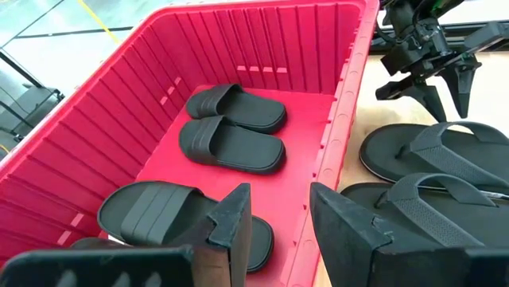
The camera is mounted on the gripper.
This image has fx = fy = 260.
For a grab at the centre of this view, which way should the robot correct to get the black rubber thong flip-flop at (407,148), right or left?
right
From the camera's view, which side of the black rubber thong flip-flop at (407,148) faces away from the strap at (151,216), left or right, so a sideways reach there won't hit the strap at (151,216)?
right
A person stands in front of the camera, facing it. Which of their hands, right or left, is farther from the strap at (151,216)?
left
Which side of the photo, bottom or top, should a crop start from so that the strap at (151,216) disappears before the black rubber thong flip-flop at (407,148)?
bottom
